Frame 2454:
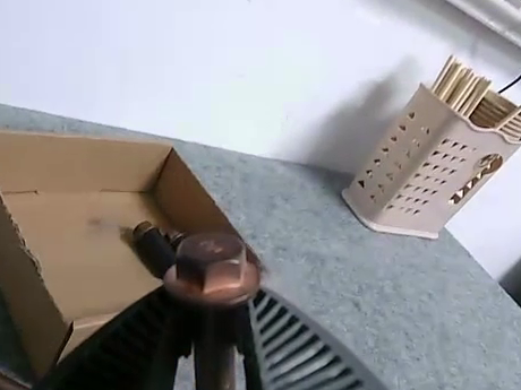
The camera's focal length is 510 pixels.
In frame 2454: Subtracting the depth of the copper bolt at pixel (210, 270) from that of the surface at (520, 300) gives 112.0 centimetres.
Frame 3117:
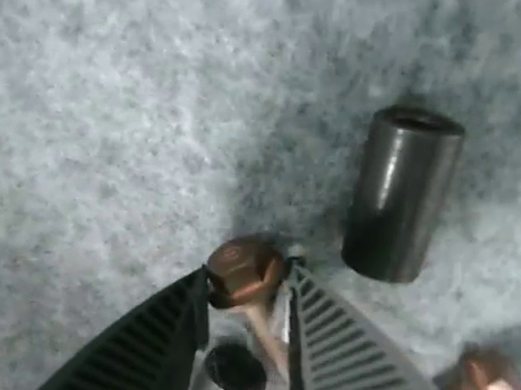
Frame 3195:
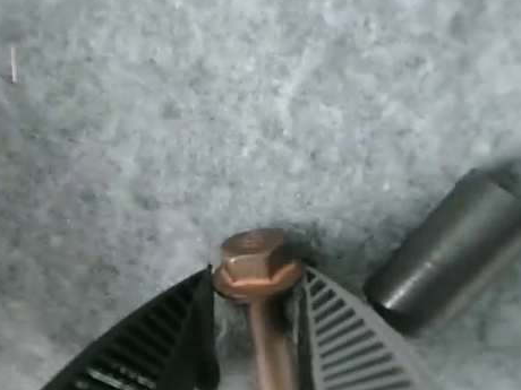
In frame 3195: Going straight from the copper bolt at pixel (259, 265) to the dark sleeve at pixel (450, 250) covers 3.7 centimetres.
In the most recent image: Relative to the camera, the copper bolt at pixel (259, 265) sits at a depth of 10.8 centimetres.
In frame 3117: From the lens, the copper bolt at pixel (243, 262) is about 11.5 centimetres away.
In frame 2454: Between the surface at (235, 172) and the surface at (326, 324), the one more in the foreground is the surface at (326, 324).
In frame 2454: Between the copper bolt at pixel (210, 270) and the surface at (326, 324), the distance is 32.6 centimetres.
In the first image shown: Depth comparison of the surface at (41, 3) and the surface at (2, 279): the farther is the surface at (41, 3).
